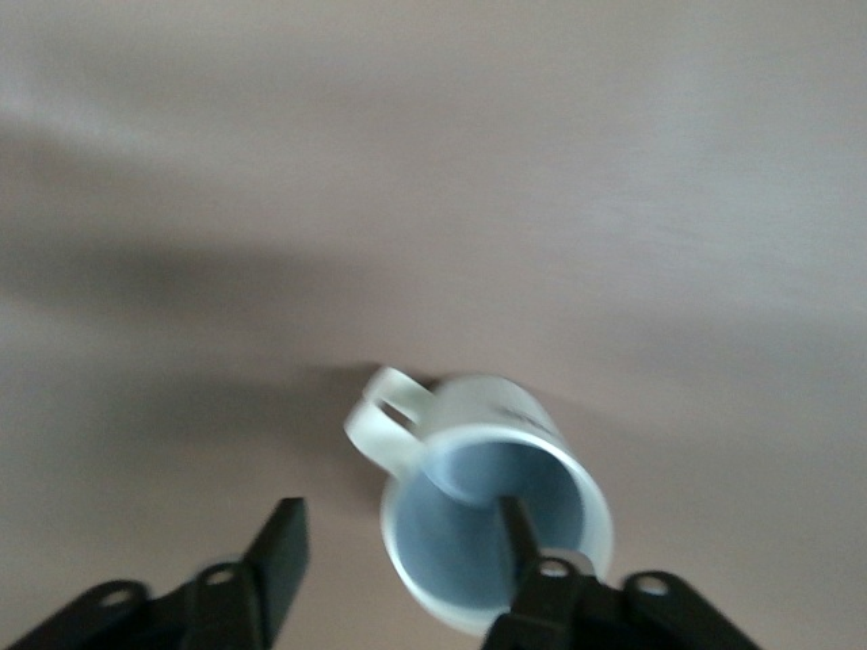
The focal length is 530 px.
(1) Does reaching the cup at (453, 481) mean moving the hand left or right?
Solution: Right
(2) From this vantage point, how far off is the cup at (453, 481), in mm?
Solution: About 268 mm
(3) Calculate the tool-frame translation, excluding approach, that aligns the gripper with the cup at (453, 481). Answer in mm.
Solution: 20 mm right, 31 mm down
